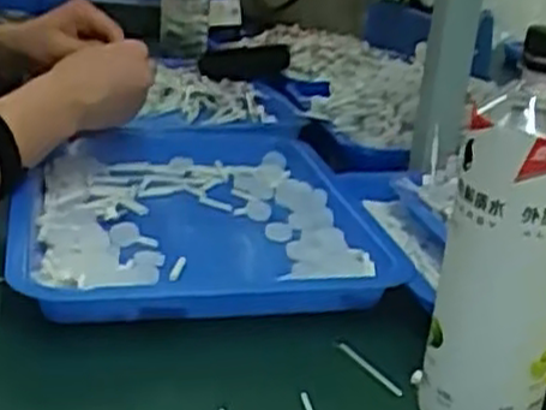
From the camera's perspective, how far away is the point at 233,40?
130.5cm

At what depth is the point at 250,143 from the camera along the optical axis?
858 millimetres

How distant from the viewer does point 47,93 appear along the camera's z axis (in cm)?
68.3

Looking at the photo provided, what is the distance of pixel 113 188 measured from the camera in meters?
0.766

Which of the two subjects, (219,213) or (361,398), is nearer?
(361,398)

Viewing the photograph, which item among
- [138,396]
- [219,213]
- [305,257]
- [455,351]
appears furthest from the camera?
[219,213]

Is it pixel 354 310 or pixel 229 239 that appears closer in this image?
pixel 354 310

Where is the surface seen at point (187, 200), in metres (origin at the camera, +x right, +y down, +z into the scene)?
(-0.074, -0.004, 0.781)

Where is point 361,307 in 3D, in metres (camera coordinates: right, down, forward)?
(0.059, 0.067, 0.584)

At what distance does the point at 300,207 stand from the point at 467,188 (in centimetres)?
31.7

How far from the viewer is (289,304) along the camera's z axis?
1.925 ft

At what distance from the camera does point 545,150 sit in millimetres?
408

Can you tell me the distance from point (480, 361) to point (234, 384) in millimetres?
149

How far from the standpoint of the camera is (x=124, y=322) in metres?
0.553

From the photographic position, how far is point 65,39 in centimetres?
85.7

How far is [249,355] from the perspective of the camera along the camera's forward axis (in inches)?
21.50

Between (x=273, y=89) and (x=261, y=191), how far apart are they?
0.300 metres

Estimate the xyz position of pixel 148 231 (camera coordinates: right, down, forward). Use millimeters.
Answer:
(-96, 20, 690)

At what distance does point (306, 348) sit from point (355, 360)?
0.032m

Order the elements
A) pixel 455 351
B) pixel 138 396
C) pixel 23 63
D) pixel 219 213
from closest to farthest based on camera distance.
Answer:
pixel 455 351 < pixel 138 396 < pixel 219 213 < pixel 23 63

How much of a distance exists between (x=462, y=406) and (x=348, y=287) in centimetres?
13.6

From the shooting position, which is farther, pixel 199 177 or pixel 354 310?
pixel 199 177

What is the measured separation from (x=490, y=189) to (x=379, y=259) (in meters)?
0.199
